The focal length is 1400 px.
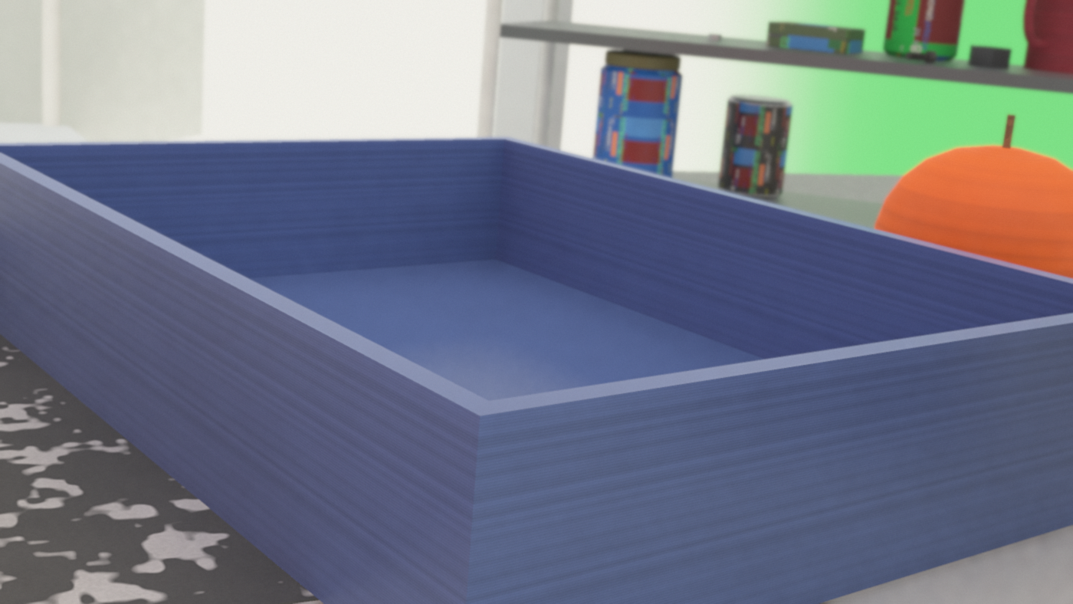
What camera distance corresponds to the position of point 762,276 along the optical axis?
40.7 centimetres

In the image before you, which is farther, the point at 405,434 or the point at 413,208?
the point at 413,208

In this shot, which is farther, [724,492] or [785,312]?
[785,312]

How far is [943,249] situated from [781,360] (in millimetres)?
135

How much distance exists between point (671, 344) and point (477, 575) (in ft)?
0.72

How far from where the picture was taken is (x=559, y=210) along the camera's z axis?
48.1cm

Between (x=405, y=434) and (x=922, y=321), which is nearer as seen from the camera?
(x=405, y=434)

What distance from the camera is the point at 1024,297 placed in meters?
0.34

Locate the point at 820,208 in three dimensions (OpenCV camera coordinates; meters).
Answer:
(0.314, -0.104, 1.549)

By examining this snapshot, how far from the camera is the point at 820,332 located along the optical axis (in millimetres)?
391

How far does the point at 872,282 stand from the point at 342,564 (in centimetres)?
19.2

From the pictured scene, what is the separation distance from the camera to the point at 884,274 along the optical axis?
37.2cm

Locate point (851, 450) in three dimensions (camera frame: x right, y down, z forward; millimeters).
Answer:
(57, 27, 253)

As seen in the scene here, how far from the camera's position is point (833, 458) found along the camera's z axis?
0.25m

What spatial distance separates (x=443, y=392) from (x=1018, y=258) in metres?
0.25

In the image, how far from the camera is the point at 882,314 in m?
0.37

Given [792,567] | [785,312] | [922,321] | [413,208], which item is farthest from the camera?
[413,208]

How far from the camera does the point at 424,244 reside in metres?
0.49

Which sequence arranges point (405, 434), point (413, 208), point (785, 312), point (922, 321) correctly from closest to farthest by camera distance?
point (405, 434) → point (922, 321) → point (785, 312) → point (413, 208)

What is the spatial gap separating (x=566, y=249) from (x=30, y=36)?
4.32 meters

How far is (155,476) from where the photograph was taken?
0.29 meters

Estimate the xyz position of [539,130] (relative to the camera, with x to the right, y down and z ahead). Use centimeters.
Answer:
(0.4, -21.0, 171.7)

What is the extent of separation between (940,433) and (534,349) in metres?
0.15
